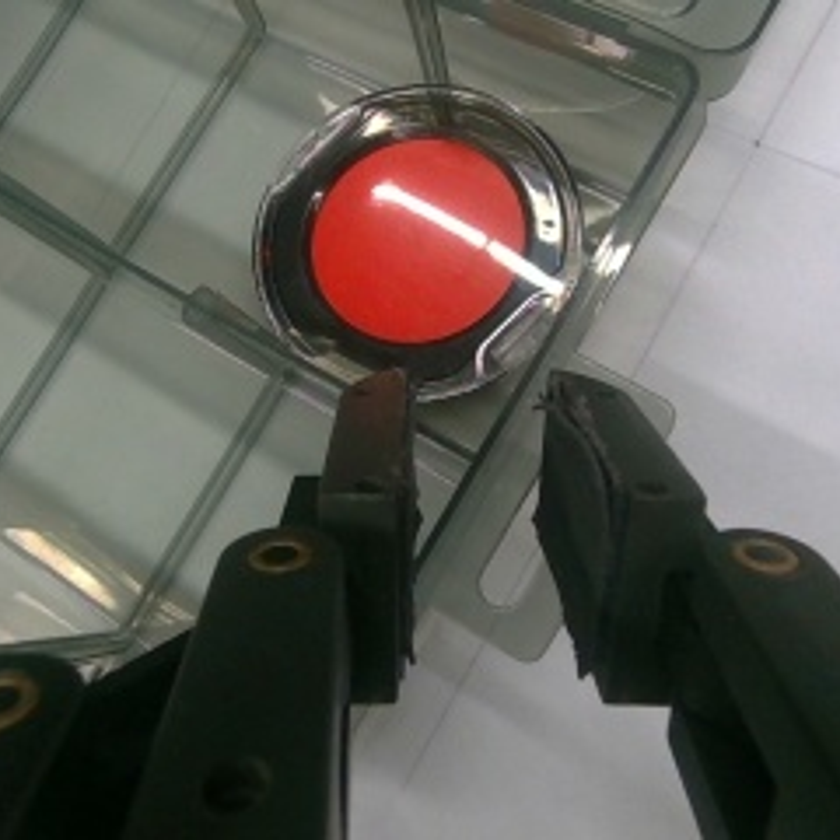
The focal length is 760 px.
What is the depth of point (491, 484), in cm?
9.2
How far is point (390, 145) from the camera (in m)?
0.14
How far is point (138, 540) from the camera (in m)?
0.15
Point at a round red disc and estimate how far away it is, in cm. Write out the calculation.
Position in the image: (421, 208)
Edge pixels: (341, 316), (492, 165)
Size in pixels = √((492 − 341)² + (316 − 165)²) = 214 px
Actual size ≈ 3.9 cm
Depth = focal length × actual size ÷ size in pixels = 760 × 3.9 ÷ 214 = 13.9 cm
